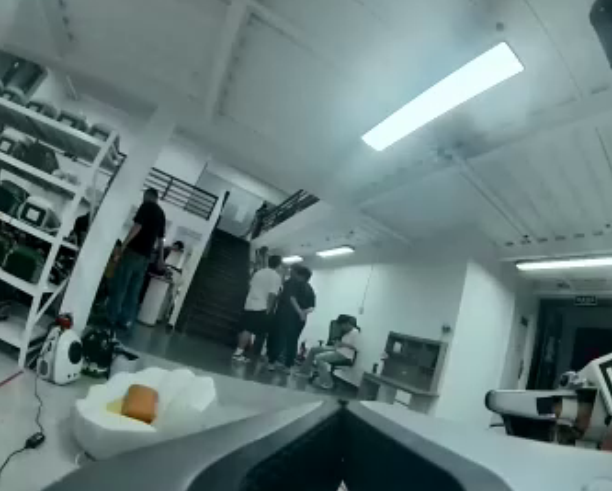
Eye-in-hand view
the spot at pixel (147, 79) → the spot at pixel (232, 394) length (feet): 11.2
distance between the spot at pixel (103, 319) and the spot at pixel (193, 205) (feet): 18.3
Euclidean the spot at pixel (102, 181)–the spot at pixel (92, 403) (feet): 25.7
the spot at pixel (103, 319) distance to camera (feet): 9.7
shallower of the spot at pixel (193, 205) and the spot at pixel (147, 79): spot at pixel (147, 79)
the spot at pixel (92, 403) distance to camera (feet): 4.2
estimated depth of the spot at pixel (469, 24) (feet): 4.0
